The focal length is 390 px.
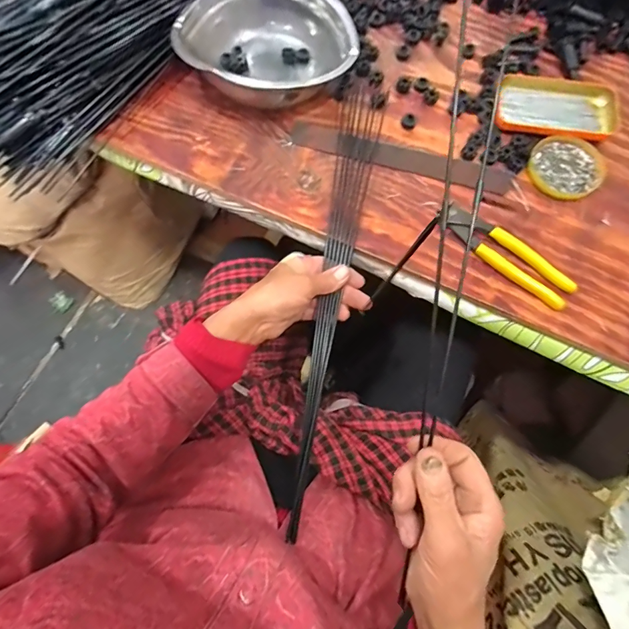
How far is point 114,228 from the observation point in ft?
3.128

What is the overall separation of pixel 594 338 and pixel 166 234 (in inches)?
40.10

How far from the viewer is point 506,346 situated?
3.669 feet

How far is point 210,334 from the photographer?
0.373 metres

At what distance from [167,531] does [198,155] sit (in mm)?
420

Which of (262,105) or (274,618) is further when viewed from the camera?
(262,105)

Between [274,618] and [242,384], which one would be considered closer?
[274,618]

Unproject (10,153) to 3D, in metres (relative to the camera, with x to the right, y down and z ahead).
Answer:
(-0.365, -0.194, 0.467)

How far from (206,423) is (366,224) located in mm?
306

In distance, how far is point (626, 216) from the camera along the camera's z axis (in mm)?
458

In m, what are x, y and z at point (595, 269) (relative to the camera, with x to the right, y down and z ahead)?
(0.319, -0.051, 0.440)

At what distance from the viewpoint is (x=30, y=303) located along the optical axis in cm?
135.6

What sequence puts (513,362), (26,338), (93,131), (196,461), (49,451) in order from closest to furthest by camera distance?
(49,451)
(196,461)
(93,131)
(513,362)
(26,338)

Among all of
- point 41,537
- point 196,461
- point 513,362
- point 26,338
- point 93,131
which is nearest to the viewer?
point 41,537

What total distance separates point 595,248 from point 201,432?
509 mm

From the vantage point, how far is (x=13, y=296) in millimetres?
1352

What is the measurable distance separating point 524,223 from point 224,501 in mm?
463

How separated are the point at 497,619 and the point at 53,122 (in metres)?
0.907

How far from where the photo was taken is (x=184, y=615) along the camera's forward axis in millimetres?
245

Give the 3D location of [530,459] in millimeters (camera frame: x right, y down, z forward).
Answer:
(509, 340, 916)

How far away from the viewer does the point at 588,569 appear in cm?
40.5

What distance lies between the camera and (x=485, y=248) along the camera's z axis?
1.432 feet

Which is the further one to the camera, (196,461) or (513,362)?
(513,362)
